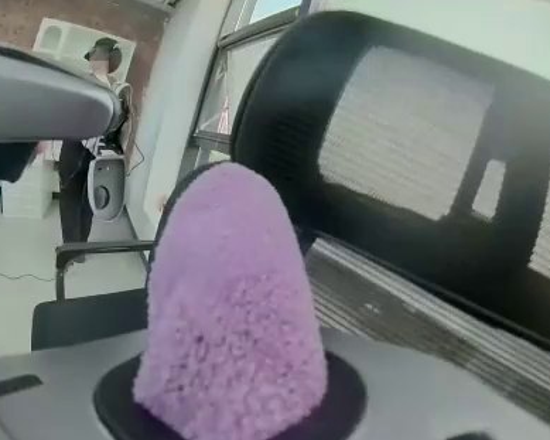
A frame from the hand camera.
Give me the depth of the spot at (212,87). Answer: ~1.55 metres
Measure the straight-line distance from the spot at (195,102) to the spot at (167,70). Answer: ~0.47 metres
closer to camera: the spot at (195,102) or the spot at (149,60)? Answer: the spot at (195,102)
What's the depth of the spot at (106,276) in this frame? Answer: ~1.24 metres
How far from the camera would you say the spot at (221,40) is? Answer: ~1.39 metres
